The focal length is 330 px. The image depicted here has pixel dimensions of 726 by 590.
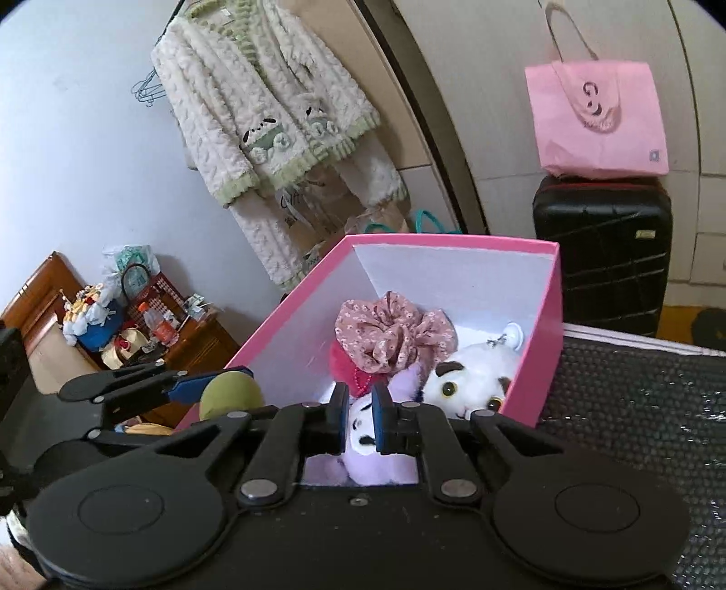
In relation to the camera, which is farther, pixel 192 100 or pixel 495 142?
pixel 495 142

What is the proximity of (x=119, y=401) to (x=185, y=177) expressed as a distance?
4.472ft

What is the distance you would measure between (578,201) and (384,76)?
2.324 feet

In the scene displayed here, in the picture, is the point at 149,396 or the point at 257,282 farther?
the point at 257,282

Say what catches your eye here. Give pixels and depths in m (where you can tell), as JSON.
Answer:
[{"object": "box", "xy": [453, 238], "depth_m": 0.257}, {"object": "fluffy robe", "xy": [268, 118], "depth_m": 0.768}, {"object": "sponge", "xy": [231, 392], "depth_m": 0.184}, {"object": "dark textured mat", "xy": [635, 408], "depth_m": 0.187}, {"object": "black suitcase", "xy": [603, 253], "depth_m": 0.610}, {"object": "purple-and-white plush", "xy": [370, 454]}]

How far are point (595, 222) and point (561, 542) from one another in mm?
768

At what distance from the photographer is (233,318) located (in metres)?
1.518

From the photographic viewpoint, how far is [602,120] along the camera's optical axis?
487 mm

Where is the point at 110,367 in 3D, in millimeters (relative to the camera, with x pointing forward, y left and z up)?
(972, 889, -187)

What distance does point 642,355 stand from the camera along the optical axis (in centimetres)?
21.0

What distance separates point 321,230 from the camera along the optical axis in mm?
1467

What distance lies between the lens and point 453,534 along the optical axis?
0.044m

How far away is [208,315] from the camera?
1052 millimetres

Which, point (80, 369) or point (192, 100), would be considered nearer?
point (192, 100)

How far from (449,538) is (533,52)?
36.14 inches

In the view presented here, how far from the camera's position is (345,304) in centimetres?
31.1

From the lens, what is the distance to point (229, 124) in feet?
2.385

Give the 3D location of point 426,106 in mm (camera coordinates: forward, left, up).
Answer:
(898, -216, 656)
